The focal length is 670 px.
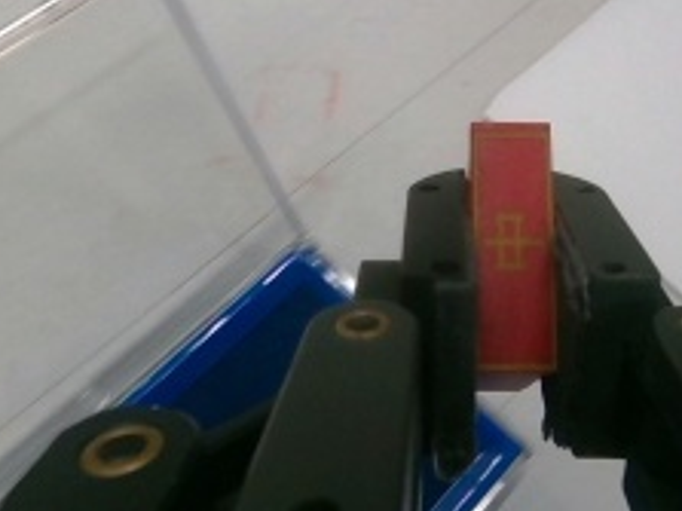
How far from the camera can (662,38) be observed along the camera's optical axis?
9.12 inches

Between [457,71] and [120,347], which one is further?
[457,71]

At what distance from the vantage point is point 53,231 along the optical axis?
8.28 inches

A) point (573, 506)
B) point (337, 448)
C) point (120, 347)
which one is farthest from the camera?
point (120, 347)

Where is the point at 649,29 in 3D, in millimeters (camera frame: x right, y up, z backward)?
(113, 84, -233)

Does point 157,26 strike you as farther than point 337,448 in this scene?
Yes

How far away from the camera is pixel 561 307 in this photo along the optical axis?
9.1cm

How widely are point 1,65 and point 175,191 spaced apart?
0.234 ft

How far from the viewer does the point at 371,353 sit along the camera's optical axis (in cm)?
7.5

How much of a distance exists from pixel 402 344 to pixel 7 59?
206mm

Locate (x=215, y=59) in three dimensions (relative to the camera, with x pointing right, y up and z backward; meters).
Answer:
(-0.040, 0.064, -0.232)

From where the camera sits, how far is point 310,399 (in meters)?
0.07

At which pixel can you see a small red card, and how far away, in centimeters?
(509, 249), 9.8 centimeters

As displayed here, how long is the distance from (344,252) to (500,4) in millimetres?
112

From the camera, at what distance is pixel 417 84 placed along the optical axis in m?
0.23

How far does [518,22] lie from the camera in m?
0.24

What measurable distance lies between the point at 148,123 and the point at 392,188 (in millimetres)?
79

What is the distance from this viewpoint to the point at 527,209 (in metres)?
0.10
